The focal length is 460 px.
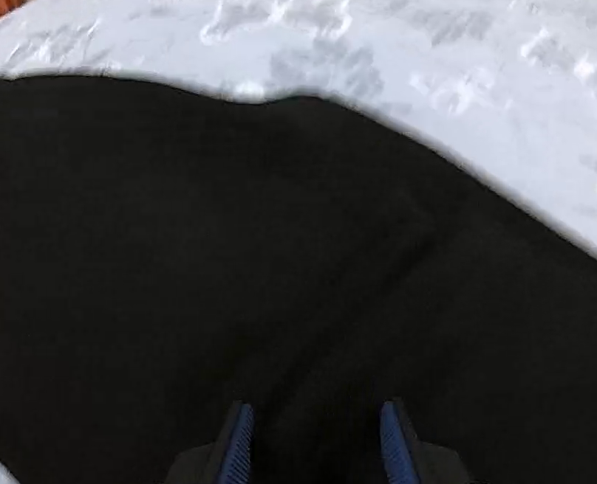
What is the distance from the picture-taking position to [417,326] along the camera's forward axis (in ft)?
0.535

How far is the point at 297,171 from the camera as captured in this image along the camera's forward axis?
225 mm

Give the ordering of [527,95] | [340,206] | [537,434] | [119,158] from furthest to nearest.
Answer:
1. [527,95]
2. [119,158]
3. [340,206]
4. [537,434]

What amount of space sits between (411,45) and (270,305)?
0.931ft

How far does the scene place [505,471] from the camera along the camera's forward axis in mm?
126

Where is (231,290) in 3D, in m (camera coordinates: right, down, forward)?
(-0.026, 0.019, 0.177)

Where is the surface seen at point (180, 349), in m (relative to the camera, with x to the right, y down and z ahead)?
(-0.044, 0.039, 0.160)

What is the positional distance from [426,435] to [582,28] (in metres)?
0.513

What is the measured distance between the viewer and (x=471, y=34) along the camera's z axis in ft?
1.227

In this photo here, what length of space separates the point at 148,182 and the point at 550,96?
290 millimetres

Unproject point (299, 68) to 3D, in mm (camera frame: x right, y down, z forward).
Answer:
(0, -133, 330)

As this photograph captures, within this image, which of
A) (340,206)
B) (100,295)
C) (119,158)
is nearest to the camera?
(100,295)

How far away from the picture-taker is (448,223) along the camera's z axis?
7.76 inches

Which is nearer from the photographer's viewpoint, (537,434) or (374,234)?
(537,434)

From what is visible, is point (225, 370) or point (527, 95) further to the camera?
point (527, 95)

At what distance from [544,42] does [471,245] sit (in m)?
0.318

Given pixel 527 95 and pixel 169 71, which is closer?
pixel 527 95

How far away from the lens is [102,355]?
16.1cm

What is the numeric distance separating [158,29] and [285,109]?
25.1cm

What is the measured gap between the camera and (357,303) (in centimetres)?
17.1

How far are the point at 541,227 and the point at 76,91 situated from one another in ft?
1.014

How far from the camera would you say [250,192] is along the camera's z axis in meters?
0.219

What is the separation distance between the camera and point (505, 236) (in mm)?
192
